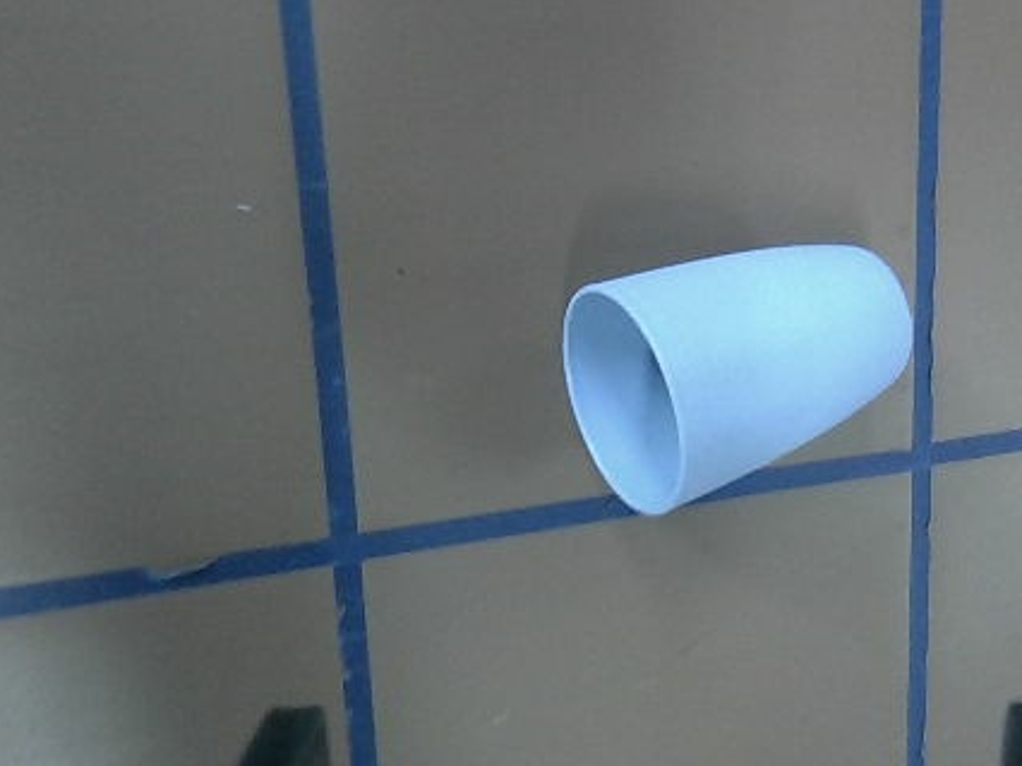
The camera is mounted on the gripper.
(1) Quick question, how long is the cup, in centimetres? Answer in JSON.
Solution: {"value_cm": 12}
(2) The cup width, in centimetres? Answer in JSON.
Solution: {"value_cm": 7}
